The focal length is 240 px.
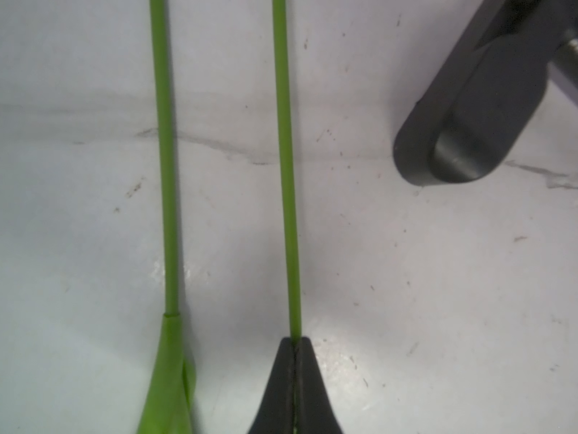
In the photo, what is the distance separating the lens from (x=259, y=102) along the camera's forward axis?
0.308ft

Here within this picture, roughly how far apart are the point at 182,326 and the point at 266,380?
4.2cm

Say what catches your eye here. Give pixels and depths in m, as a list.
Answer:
- white marble table (444,281): 0.109 m
- thin green tulip stem (287,187): 0.099 m

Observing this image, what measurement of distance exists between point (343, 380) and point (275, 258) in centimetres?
6.3

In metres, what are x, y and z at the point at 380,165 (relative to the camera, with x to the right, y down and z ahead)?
(0.038, -0.020, 0.099)

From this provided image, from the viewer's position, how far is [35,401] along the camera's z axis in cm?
10.3

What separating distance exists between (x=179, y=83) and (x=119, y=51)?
0.022m

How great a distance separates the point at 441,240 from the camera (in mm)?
106

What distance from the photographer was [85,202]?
9.5 centimetres

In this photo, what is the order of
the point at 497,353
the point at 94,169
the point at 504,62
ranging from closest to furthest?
the point at 504,62 < the point at 94,169 < the point at 497,353

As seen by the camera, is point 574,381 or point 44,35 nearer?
point 44,35

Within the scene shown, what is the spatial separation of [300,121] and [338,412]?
0.402 ft

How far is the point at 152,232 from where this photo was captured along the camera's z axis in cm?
9.8

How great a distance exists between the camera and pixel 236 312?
0.104 m

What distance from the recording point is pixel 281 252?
0.102m

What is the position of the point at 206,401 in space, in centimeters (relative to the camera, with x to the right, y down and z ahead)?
(-3.6, 7.5, 10.8)

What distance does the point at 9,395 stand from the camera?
10.2 cm

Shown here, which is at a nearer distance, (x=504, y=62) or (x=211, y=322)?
(x=504, y=62)
